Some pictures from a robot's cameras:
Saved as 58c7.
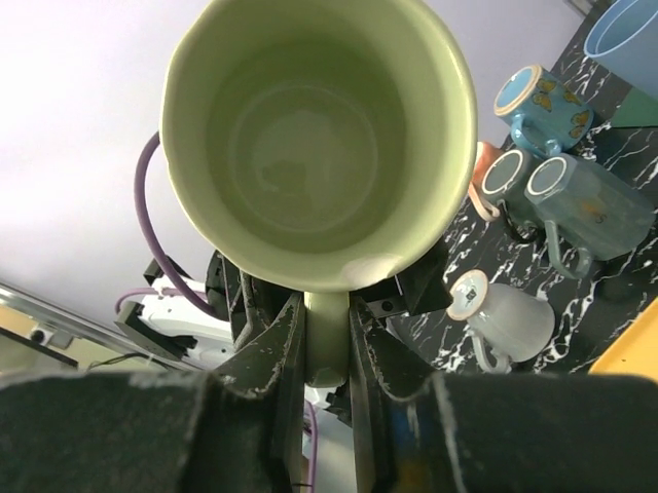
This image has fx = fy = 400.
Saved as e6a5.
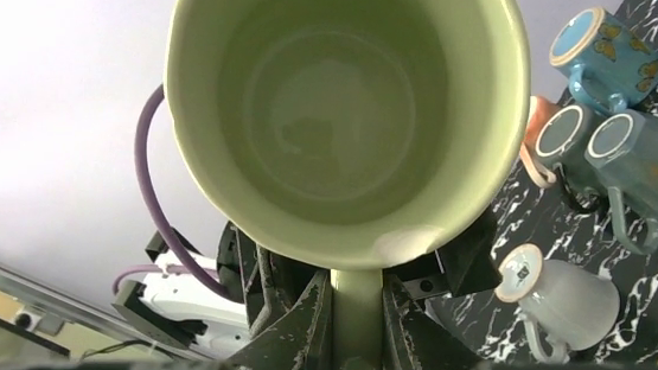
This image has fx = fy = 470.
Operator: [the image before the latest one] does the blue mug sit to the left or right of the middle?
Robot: Right
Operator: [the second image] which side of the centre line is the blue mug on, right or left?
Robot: Right
